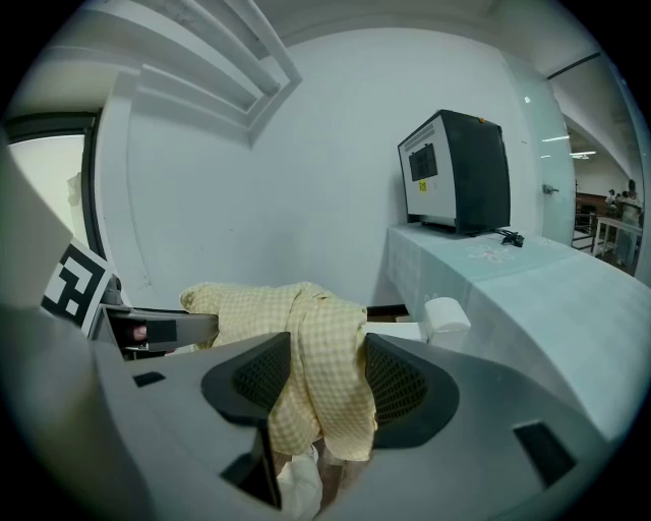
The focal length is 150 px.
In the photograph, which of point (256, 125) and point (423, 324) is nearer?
point (423, 324)

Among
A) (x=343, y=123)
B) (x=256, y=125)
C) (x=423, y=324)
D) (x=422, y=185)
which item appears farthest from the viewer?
(x=256, y=125)

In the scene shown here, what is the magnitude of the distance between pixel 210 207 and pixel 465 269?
110.6 centimetres

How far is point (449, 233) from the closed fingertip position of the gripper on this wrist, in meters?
0.739

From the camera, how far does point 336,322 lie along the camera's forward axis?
0.363 ft

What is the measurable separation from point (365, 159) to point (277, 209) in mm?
741

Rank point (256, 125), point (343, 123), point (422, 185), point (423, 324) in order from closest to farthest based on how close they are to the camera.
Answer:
point (423, 324), point (422, 185), point (343, 123), point (256, 125)

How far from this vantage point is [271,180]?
3.544 feet

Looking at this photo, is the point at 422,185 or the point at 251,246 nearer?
the point at 422,185

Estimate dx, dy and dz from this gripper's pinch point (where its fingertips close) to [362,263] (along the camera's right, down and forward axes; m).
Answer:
(0.293, -0.031, 1.030)

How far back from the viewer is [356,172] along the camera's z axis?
93.7 centimetres

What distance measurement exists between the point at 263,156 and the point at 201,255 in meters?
0.888

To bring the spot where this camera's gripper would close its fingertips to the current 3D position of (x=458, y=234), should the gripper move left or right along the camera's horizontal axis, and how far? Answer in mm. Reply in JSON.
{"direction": "right", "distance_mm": 576}

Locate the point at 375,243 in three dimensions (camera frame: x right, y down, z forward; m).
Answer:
(0.368, -0.118, 1.068)

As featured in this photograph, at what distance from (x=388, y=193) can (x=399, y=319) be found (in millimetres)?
946

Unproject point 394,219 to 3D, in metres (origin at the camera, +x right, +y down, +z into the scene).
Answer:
(0.476, -0.280, 0.980)

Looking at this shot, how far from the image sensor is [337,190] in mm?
1006

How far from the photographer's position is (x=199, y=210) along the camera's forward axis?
654 mm

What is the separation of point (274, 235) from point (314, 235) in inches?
13.74

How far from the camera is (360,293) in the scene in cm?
122.4

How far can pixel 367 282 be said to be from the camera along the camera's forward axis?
1.179 metres

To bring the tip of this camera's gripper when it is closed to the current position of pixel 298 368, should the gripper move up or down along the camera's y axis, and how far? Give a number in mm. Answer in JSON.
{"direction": "down", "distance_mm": 36}

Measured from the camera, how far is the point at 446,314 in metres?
0.082

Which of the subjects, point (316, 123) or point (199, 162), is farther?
point (316, 123)

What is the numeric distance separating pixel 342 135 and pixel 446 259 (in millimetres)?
1008

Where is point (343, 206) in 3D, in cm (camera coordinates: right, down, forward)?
(13.1, -37.8, 103.4)

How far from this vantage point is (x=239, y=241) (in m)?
0.927
